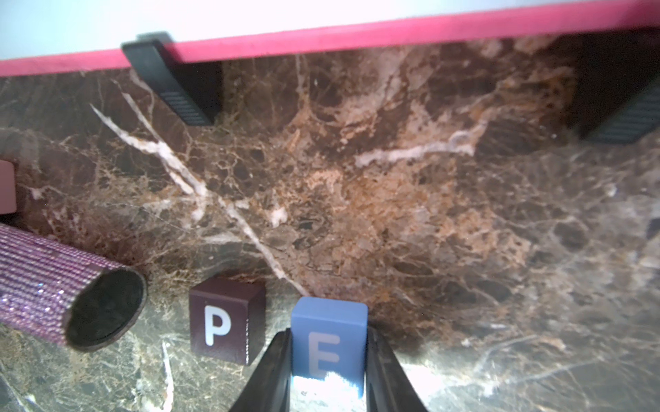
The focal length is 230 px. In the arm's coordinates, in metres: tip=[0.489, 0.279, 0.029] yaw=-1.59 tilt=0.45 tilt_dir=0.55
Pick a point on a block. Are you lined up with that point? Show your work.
Block: at (228, 304)
Going straight down, the gripper lands at: (328, 343)
Offset right in the image ≈ -0.044 m
Offset up in the image ≈ 0.012 m
Image right, in the arm's axes = (cos(yaw), sin(yaw)) = (cos(-1.59), sin(-1.59)) = (-0.019, -1.000)
Image up, in the arm's axes = (-sin(yaw), cos(yaw)) = (1.000, -0.019)
Move = offset right × image right + offset up × image up = -0.044 × (-0.019, -1.000) + 0.012 × (1.000, -0.019) = (0.013, 0.044) m
Goal = tip + move = (0.489, 0.279) + (0.013, 0.044) = (0.502, 0.323) m
Length of the move = √(0.013² + 0.044²) = 0.046 m
Lined up (within 0.02 m)? 0.046 ≥ 0.02, so no
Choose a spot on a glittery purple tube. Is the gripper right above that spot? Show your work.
Glittery purple tube: at (72, 298)
Going straight down, the gripper lands at: (328, 343)
Offset right in the image ≈ -0.107 m
Offset up in the image ≈ 0.014 m
Image right, in the arm's axes = (cos(yaw), sin(yaw)) = (cos(-1.59), sin(-1.59)) = (-0.019, -1.000)
Image up, in the arm's axes = (-sin(yaw), cos(yaw)) = (1.000, -0.019)
Move = offset right × image right + offset up × image up = -0.107 × (-0.019, -1.000) + 0.014 × (1.000, -0.019) = (0.016, 0.107) m
Goal = tip + move = (0.489, 0.279) + (0.016, 0.107) = (0.505, 0.386) m
Length of the move = √(0.016² + 0.107²) = 0.108 m
Lined up (within 0.02 m)? 0.108 ≥ 0.02, so no
